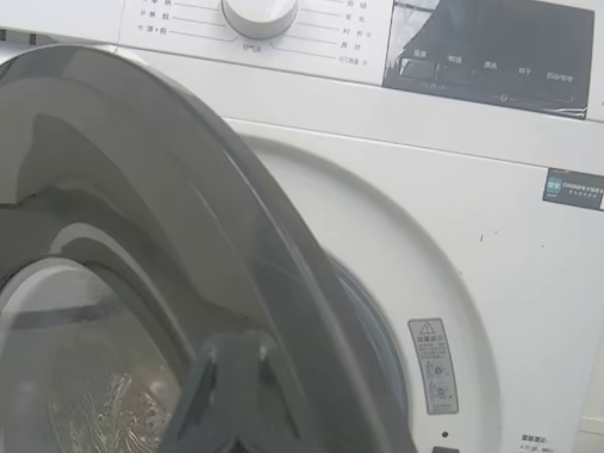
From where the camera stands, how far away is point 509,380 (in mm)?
461

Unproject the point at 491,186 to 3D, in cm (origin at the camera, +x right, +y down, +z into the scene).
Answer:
(14.3, -2.8, 46.2)

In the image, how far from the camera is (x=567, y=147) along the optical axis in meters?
0.47

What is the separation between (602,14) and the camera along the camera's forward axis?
0.48m

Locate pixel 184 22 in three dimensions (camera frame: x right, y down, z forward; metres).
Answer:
(-0.088, -0.153, 0.447)

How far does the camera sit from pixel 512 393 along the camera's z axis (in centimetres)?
46.2

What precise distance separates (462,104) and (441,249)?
112 mm

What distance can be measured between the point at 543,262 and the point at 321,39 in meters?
0.24

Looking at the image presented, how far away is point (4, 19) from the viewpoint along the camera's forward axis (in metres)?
0.44

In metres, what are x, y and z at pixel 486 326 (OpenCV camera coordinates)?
(0.139, 0.077, 0.455)

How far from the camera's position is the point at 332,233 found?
1.470 ft

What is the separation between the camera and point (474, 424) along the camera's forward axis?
47.3 centimetres

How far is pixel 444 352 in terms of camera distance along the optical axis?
0.47 m

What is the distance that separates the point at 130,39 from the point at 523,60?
0.30 meters

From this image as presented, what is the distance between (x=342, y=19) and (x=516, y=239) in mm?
211

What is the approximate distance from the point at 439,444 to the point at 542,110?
0.27 metres

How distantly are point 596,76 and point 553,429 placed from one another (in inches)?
10.82

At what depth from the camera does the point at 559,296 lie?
46.0cm
